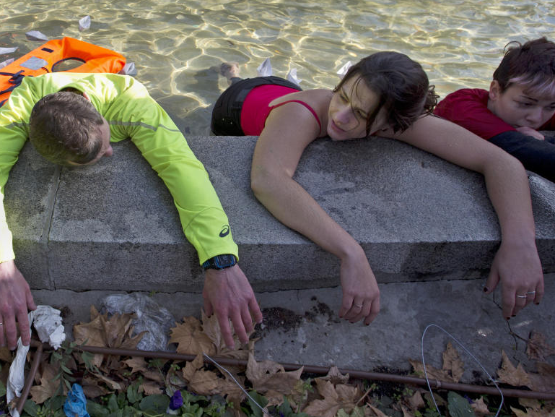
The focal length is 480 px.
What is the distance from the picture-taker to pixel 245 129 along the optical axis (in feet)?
10.8

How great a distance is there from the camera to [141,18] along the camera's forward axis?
6.01 meters

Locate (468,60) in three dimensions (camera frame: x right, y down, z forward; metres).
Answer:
(2.32, -1.79, 5.75)

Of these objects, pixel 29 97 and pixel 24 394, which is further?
pixel 29 97

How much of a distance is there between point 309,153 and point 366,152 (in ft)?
1.11

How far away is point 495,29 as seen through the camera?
6.37 meters

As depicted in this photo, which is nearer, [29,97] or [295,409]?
[295,409]

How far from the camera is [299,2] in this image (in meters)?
6.68

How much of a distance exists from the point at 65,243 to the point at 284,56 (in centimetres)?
398

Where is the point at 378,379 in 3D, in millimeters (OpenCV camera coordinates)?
(483, 812, 2273)

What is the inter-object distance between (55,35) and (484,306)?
5.34 meters

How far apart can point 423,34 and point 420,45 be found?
33cm

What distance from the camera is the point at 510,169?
2489 mm

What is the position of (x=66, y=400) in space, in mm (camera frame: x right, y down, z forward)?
(-919, 836, 2130)

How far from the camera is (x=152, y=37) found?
18.5ft

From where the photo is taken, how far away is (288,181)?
7.77 feet

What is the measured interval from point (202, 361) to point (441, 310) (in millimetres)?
1298

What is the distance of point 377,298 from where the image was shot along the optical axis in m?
2.20

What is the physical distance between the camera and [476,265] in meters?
2.55

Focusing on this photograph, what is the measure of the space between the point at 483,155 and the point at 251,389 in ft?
5.59

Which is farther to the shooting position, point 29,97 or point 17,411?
point 29,97
